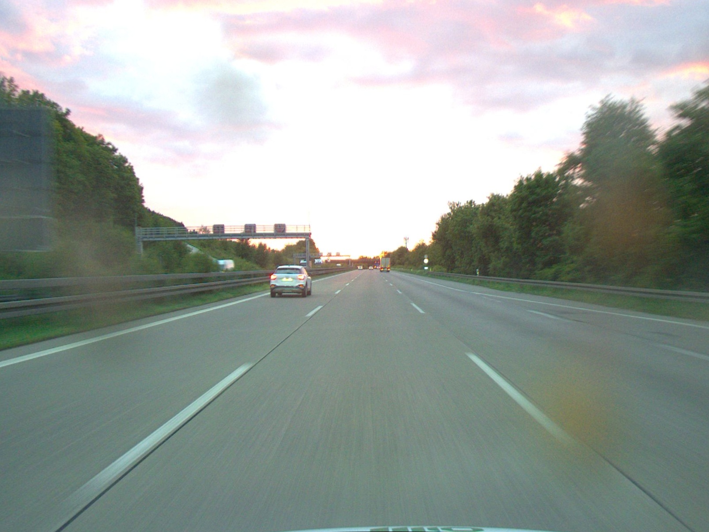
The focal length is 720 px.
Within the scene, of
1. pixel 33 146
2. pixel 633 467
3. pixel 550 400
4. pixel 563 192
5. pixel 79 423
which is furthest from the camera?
pixel 563 192

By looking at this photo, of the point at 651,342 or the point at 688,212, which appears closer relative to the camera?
the point at 651,342

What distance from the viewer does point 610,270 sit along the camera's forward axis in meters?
40.1

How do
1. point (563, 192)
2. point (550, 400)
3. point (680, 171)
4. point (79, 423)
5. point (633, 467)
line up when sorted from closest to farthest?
point (633, 467), point (79, 423), point (550, 400), point (680, 171), point (563, 192)

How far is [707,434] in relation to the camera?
658 centimetres

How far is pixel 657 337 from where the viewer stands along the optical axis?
1593cm

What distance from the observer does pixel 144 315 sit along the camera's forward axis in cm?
2162

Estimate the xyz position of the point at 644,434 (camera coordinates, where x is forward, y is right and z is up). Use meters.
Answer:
(6.58, 2.71, -1.51)

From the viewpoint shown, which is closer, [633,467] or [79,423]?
[633,467]

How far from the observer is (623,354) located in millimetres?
12725

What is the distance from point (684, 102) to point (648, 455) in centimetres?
2876

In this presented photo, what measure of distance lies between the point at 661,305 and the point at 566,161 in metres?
25.3

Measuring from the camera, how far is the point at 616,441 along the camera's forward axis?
637 centimetres

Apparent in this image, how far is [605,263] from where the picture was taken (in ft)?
132

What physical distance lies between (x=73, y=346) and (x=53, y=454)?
8688mm

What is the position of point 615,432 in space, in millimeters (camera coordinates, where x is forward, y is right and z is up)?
(6700, 2479, -1511)

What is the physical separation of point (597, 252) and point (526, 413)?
38.5 m

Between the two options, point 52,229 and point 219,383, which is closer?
point 219,383

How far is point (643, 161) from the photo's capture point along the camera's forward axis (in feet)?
114

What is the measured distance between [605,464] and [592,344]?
9.28 m

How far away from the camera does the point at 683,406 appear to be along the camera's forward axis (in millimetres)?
7904

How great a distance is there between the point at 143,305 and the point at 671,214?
2424cm

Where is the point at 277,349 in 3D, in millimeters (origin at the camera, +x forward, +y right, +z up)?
(13631, -1459, -1501)
